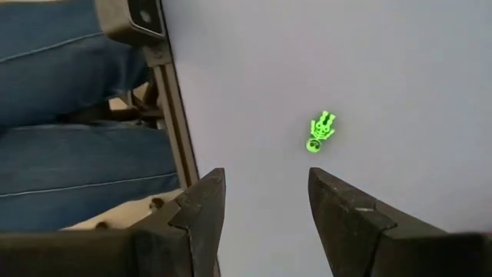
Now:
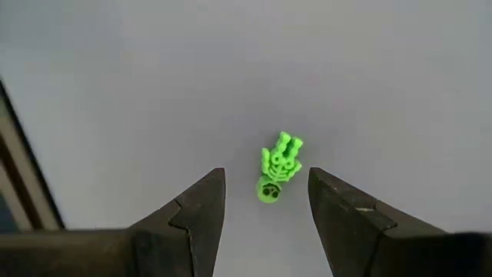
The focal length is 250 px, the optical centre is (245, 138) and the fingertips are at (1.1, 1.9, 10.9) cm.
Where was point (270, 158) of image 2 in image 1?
[315, 124]
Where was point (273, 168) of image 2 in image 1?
[316, 131]
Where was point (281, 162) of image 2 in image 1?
[322, 127]
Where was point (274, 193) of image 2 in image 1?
[316, 145]
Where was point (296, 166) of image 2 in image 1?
[331, 130]
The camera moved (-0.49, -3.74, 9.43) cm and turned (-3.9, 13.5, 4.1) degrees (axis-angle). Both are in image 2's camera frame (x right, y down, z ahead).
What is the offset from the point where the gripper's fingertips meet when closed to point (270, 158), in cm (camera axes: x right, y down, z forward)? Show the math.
Match in image 1: (315, 124)
Lens distortion: small
Without the rotation = (315, 124) rotated by (3.9, -13.5, -4.1) degrees = (253, 105)
Parallax in y = 105 - 158 = -53 px
Pixels from centre = 105 - 138 = -33 px
Depth = (focal length * move down - pixels from centre * move ahead) / parallax = (250 * (-3.74) - (-33) * 9.43) / (-53) = (-935 - (-311.19)) / (-53) = -623.81 / (-53) = 11.8 cm
Right of the camera = (x - centre x) * depth / focal length = (270 - 245) * 11.8 / 250 = 1.2 cm
Down from the camera = (y - centre y) * depth / focal length = (158 - 138) * 11.8 / 250 = 0.9 cm
From the fingertips = (right, down, depth) - fingertips = (1.2, 0.9, 11.8) - (1.1, 1.9, 10.9) = (0.1, -1.0, 0.9) cm
Between the fingers? maybe
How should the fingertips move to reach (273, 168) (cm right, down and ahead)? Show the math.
Match in image 1: (316, 131)
Lens distortion: small
Without the rotation = (316, 131) rotated by (3.9, -13.5, -4.1) degrees = (254, 112)
Parallax in y = 112 - 168 = -56 px
Pixels from centre = 112 - 138 = -26 px
Depth = (focal length * move down - pixels from centre * move ahead) / parallax = (250 * (-3.74) - (-26) * 9.43) / (-56) = (-935 - (-245.18)) / (-56) = -689.82 / (-56) = 12.3 cm
Right of the camera = (x - centre x) * depth / focal length = (273 - 245) * 12.3 / 250 = 1.4 cm
Down from the camera = (y - centre y) * depth / focal length = (168 - 138) * 12.3 / 250 = 1.5 cm
From the fingertips = (right, down, depth) - fingertips = (1.4, 1.5, 12.3) - (1.1, 1.9, 10.9) = (0.3, -0.4, 1.4) cm
Between the fingers? maybe
